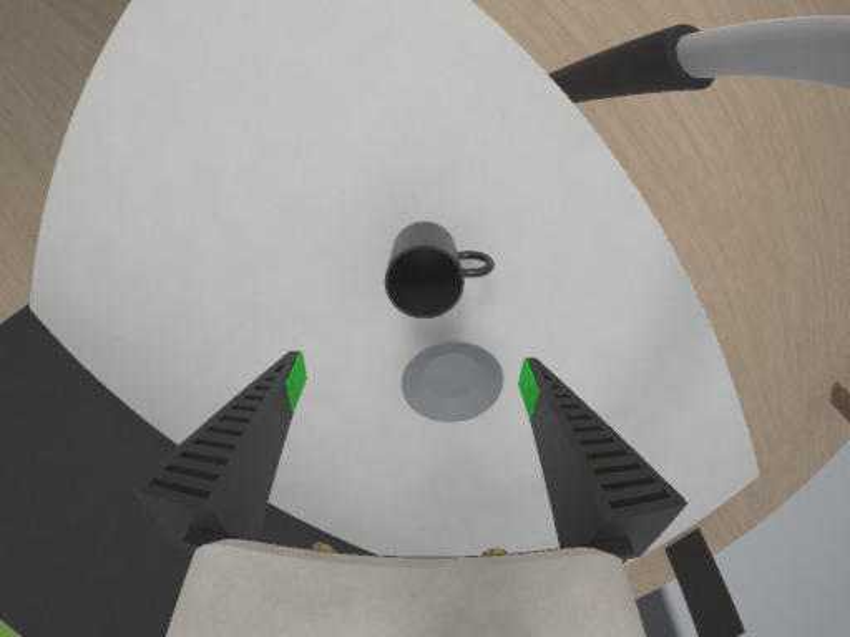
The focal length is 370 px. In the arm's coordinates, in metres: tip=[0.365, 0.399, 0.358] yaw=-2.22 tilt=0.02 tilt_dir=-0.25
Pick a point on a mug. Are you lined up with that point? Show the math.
Mug: pixel (429, 271)
Spot straight below the gripper: (419, 210)
Offset right in the picture ≈ 0.014 m
Offset up in the picture ≈ -0.073 m
Picture right, in the arm's axes = (cos(yaw), sin(yaw)) = (cos(-2.22), sin(-2.22)) = (-0.605, -0.797)
Picture up, in the arm's axes = (-sin(yaw), cos(yaw)) = (0.797, -0.605)
Move = offset right × picture right + offset up × picture up = 0.014 × (-0.605, -0.797) + (-0.073) × (0.797, -0.605) = (-0.067, 0.033) m
Goal = tip + move = (0.365, 0.399) + (-0.067, 0.033) = (0.298, 0.432) m
Length of the move = √((-0.067)² + 0.033²) = 0.075 m
Lined up (within 0.02 m)? 0.075 ≥ 0.02, so no
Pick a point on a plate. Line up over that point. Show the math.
Plate: pixel (452, 382)
Spot straight below the gripper: (419, 210)
Offset right in the picture ≈ 0.055 m
Offset up in the picture ≈ -0.241 m
Picture right, in the arm's axes = (cos(yaw), sin(yaw)) = (cos(-2.22), sin(-2.22)) = (-0.605, -0.797)
Picture up, in the arm's axes = (-sin(yaw), cos(yaw)) = (0.797, -0.605)
Move = offset right × picture right + offset up × picture up = 0.055 × (-0.605, -0.797) + (-0.241) × (0.797, -0.605) = (-0.225, 0.102) m
Goal = tip + move = (0.365, 0.399) + (-0.225, 0.102) = (0.140, 0.501) m
Length of the move = √((-0.225)² + 0.102²) = 0.247 m
Lined up before moving (within 0.02 m)? 0.247 ≥ 0.02, so no
